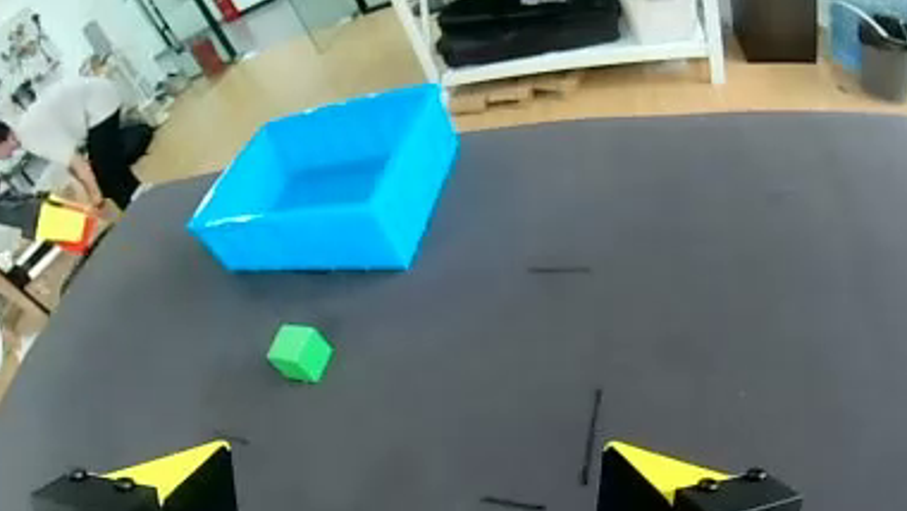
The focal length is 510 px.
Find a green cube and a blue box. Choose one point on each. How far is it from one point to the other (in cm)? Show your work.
Green cube: at (299, 347), depth ~ 35.1 cm
Blue box: at (313, 232), depth ~ 39.4 cm
Offset in the image plane ~ 8.6 cm
Depth offset = 39.4 - 35.1 = 4.3 cm
Total distance = sqrt(offset in the image plane**2 + depth offset**2) = sqrt(8.6**2 + 4.3**2) = 9.6 cm
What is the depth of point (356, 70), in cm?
261.9
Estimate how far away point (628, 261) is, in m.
0.33
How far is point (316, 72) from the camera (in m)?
2.87
